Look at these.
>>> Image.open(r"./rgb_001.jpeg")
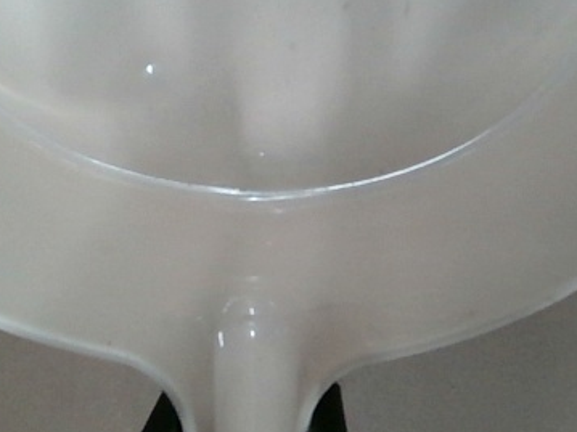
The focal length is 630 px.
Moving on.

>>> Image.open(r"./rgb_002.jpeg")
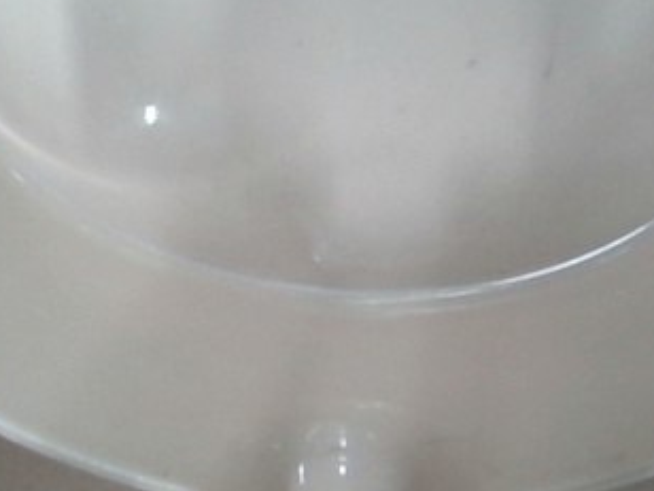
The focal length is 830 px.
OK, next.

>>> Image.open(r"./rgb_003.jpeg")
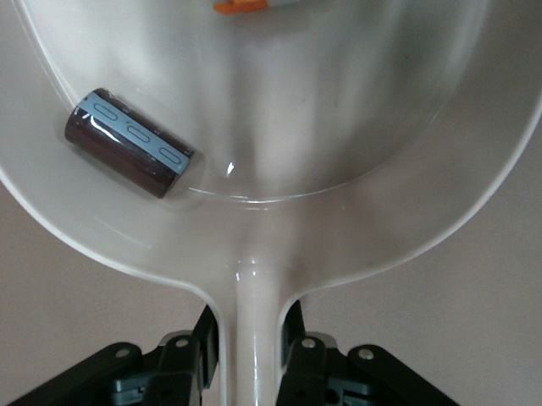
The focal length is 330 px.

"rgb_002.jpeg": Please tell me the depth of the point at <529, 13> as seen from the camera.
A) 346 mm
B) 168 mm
B

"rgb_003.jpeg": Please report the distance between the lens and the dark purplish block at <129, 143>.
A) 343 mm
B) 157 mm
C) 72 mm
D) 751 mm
B

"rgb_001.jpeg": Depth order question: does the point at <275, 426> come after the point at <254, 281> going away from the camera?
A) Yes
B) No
B

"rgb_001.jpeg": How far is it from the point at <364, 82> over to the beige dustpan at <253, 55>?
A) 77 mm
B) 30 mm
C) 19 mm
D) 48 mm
B

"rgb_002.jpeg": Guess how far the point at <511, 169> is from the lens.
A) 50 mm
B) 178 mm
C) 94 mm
B

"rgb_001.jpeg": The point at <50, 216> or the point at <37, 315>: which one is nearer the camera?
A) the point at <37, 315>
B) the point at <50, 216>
A

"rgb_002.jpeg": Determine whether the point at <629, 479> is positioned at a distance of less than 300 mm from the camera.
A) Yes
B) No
A

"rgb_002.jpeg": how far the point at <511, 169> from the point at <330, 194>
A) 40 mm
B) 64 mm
A

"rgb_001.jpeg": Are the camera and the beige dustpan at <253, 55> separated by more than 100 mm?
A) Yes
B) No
A

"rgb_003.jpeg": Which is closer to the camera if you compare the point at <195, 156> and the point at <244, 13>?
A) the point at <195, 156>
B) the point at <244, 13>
B

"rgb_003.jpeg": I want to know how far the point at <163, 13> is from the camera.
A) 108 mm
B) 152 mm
B

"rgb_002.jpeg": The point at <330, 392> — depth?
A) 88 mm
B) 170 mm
B

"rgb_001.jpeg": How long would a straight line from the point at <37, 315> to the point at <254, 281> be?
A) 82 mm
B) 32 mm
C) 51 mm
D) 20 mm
C

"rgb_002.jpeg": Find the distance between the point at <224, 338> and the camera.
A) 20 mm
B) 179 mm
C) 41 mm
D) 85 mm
B

